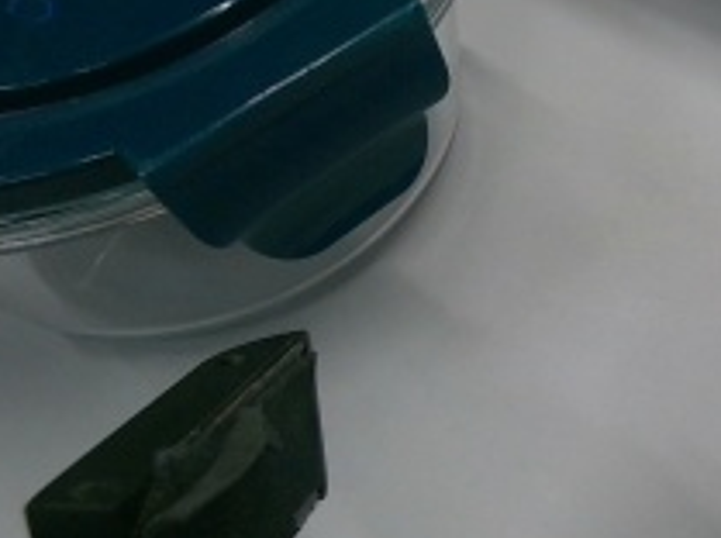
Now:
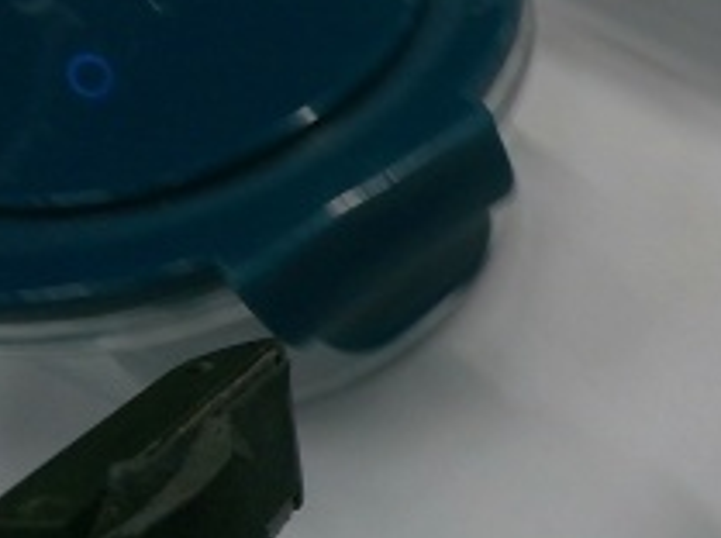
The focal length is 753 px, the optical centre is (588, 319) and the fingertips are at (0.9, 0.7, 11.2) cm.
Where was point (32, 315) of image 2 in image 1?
out of view
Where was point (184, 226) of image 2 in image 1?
[94, 118]
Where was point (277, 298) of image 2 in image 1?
[193, 195]
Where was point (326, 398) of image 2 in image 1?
[266, 316]
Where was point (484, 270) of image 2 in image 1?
[429, 185]
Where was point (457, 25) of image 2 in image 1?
out of view
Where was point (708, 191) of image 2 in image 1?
[665, 111]
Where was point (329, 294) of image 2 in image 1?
[249, 193]
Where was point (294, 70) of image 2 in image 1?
out of view
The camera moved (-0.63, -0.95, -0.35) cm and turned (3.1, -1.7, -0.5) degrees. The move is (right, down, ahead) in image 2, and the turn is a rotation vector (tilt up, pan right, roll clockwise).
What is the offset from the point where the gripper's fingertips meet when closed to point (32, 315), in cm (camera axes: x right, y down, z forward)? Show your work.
Same point in image 1: out of view, so can't triangulate
Depth ≈ 11.6 cm
Right of the camera = (x - centre x) * depth / focal length = (32 - 588) * 11.6 / 753 = -8.6 cm
Down from the camera = (y - centre y) * depth / focal length = (315 - 319) * 11.6 / 753 = -0.1 cm
From the fingertips = (right, down, depth) - fingertips = (-8.6, -0.1, 11.6) - (0.9, 0.7, 11.2) = (-9.5, -0.8, 0.4) cm
Between the fingers? no
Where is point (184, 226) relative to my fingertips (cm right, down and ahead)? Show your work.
Same point in image 1: (94, 118)
Lens distortion: small
Without the rotation = (94, 118) rotated by (-3.1, 1.7, 0.5) degrees = (133, 160)
Parallax in y = 160 - 226 = -66 px
Pixels from centre = 160 - 319 = -159 px
Depth = (focal length * move down - pixels from centre * move ahead) / parallax = (753 * (-0.95) - (-159) * (-0.35)) / (-66) = (-715.35 - 55.65) / (-66) = -771 / (-66) = 11.7 cm
Right of the camera = (x - centre x) * depth / focal length = (184 - 588) * 11.7 / 753 = -6.3 cm
Down from the camera = (y - centre y) * depth / focal length = (226 - 319) * 11.7 / 753 = -1.4 cm
From the fingertips = (right, down, depth) - fingertips = (-6.3, -1.4, 11.7) - (0.9, 0.7, 11.2) = (-7.2, -2.1, 0.5) cm
Between the fingers? no
